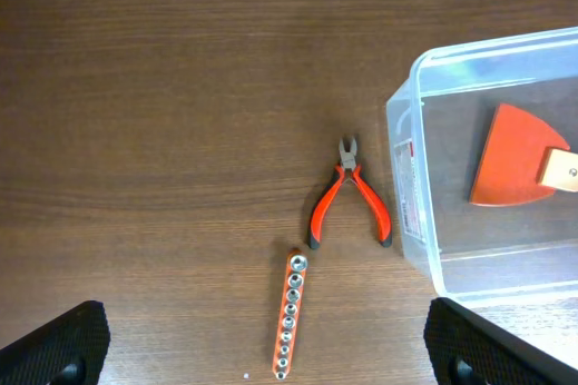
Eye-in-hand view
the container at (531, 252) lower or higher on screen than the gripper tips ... higher
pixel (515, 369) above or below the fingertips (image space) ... below
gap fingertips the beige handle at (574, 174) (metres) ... 0.375
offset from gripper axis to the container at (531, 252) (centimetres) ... right: 25.7 and down: 13.7
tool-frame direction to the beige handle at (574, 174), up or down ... down
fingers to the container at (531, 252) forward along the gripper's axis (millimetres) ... 219
